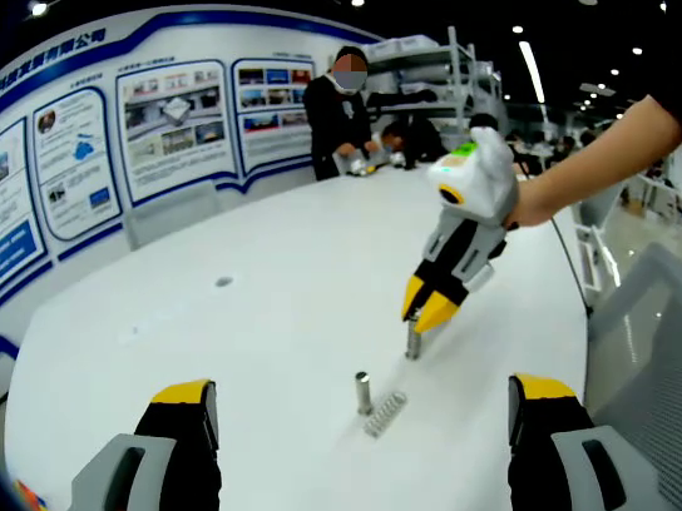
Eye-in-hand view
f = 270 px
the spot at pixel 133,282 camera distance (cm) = 54.0
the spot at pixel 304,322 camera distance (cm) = 36.8
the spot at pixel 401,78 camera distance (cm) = 295.8
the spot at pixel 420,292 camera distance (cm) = 26.6
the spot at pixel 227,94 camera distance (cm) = 180.2
